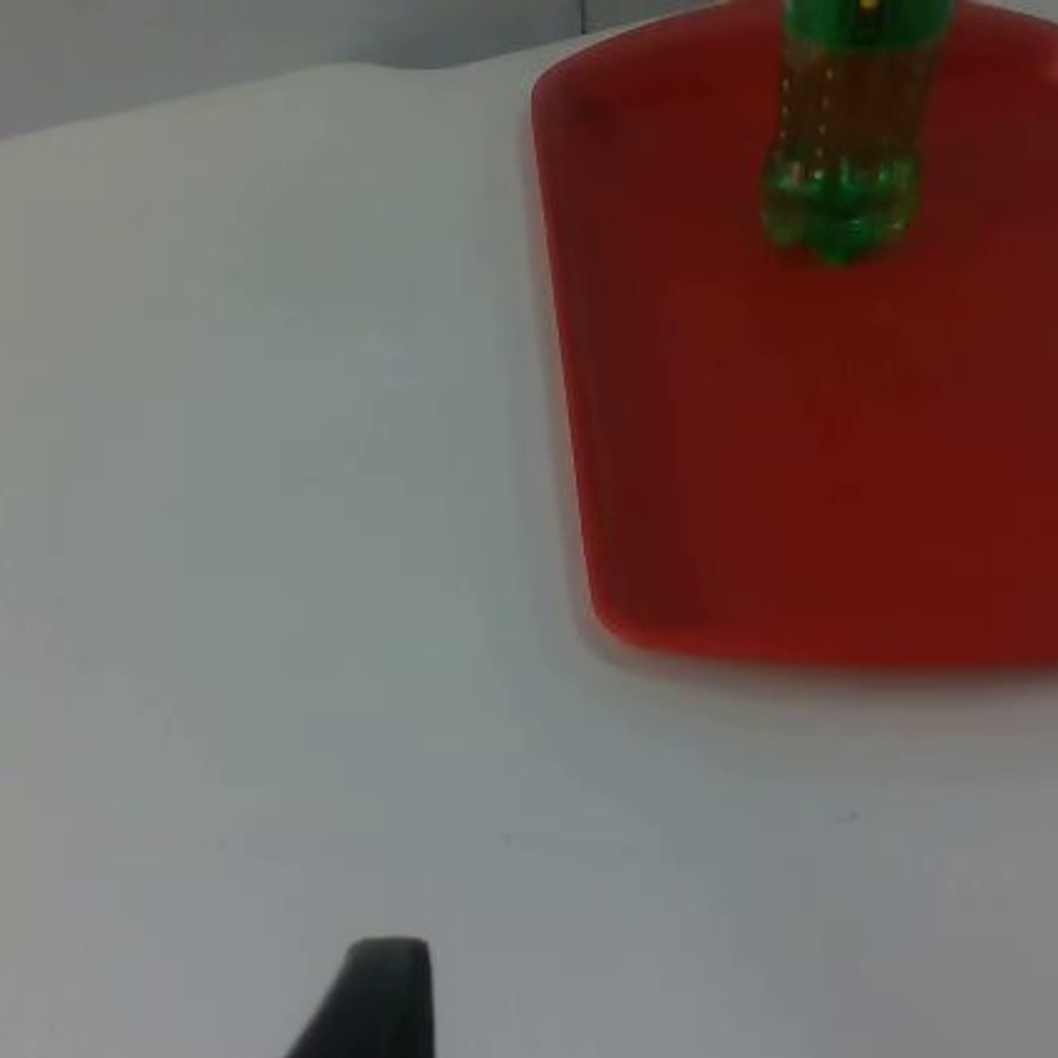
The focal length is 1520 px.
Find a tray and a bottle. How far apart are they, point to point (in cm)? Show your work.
Tray: at (967, 448), depth ≈ 54.5 cm
Bottle: at (840, 185), depth ≈ 58.9 cm
Offset in the image plane ≈ 11.2 cm
Depth offset = 58.9 - 54.5 = 4.4 cm
Total distance = √(offset in the image plane² + depth offset²) = √(11.2² + 4.4²) = 12.0 cm
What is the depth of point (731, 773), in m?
0.47
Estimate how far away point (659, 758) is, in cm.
47.0
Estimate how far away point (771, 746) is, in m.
0.47
